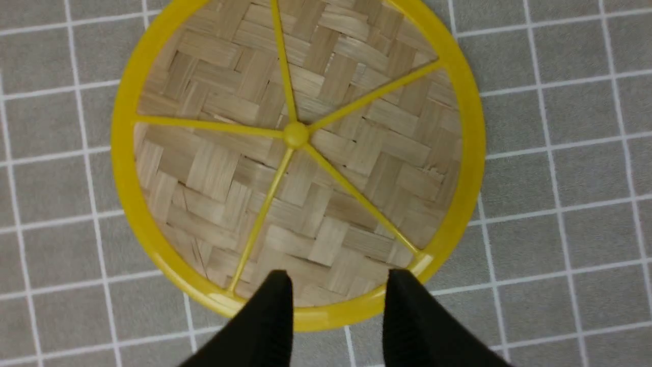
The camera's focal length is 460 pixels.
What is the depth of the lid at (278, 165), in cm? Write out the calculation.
Physical size ≈ 21.0 cm
Edge pixels: (114, 165), (484, 165)
Apparent size = 484 - 114 = 370 px
Distance = focal length × physical size / apparent size = 460 × 21.0 / 370 = 26.1 cm
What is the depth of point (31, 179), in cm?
27.9
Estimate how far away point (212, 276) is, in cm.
25.3
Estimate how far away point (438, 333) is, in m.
0.084
